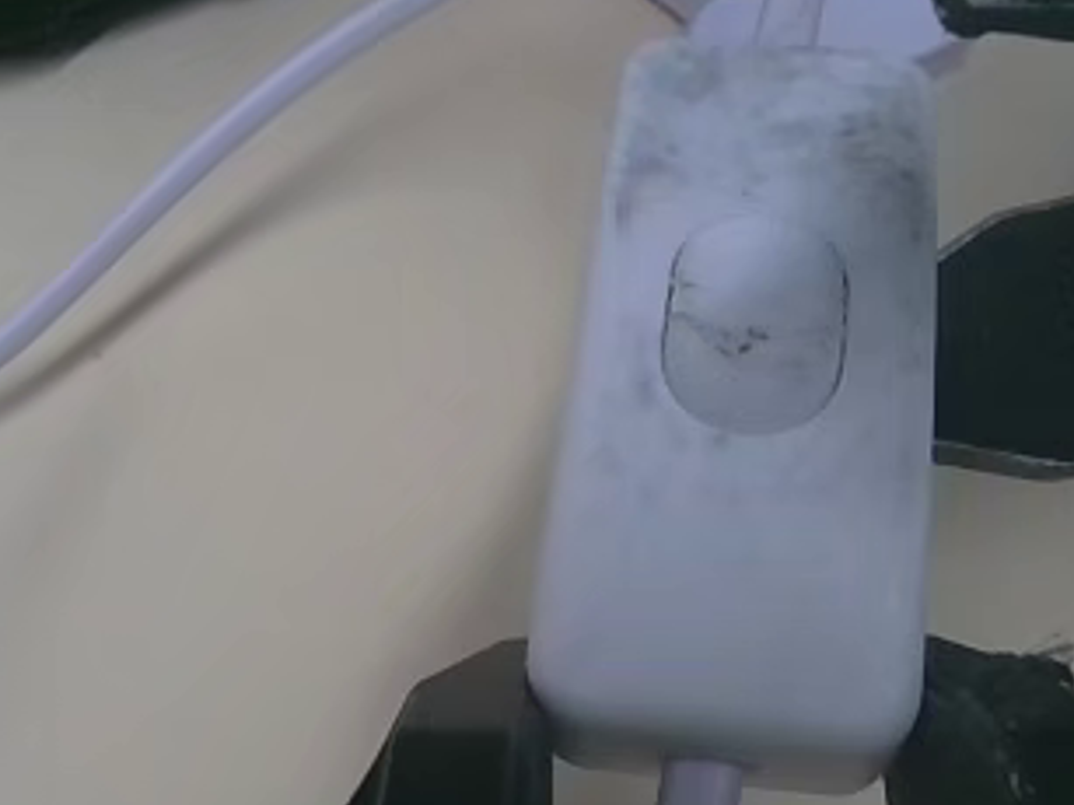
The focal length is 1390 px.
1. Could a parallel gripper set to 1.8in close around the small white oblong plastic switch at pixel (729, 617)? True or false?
true
